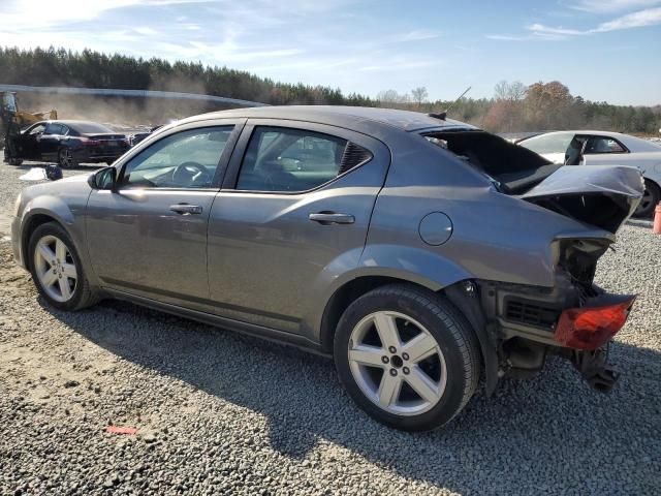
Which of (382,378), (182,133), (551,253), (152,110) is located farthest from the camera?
(152,110)

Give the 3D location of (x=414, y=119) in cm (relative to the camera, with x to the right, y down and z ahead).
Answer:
(52, -80, 332)

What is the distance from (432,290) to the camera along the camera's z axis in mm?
2691

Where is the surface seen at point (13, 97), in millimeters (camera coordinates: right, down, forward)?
(-10566, -5016, 17891)

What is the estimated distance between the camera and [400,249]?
2.71 m

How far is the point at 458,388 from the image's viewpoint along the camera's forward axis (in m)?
2.63

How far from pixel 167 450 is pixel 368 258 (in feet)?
4.54

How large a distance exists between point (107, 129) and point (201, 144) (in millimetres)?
15254

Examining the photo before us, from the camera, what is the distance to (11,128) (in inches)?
661

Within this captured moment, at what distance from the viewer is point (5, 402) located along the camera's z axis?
9.94 feet

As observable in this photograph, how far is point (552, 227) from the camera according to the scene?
2.44 meters

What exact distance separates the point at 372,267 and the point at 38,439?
190cm

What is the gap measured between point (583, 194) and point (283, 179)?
163 cm

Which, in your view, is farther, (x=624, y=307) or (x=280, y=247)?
(x=280, y=247)

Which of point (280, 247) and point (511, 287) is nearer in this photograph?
point (511, 287)

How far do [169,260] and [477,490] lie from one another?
230 cm

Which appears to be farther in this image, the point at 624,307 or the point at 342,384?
the point at 342,384

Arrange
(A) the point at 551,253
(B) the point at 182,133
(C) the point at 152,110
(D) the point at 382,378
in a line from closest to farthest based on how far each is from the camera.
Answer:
(A) the point at 551,253
(D) the point at 382,378
(B) the point at 182,133
(C) the point at 152,110

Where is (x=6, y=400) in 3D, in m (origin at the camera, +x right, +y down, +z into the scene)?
(-1.84, 0.87, 3.05)

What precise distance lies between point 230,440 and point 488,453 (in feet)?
4.27

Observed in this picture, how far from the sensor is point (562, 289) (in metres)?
2.46

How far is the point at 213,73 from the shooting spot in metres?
61.0

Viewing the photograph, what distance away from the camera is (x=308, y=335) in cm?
313
